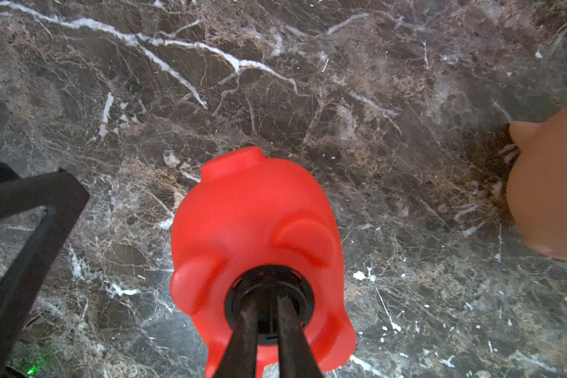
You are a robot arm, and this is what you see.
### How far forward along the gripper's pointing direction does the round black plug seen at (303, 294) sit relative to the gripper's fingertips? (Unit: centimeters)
About 0.7 cm.

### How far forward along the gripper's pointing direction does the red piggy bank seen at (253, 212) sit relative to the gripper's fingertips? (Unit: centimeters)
About 2.1 cm.

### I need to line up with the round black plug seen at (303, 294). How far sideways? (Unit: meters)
0.016 m to the right.

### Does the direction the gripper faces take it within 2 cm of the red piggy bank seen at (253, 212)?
No.

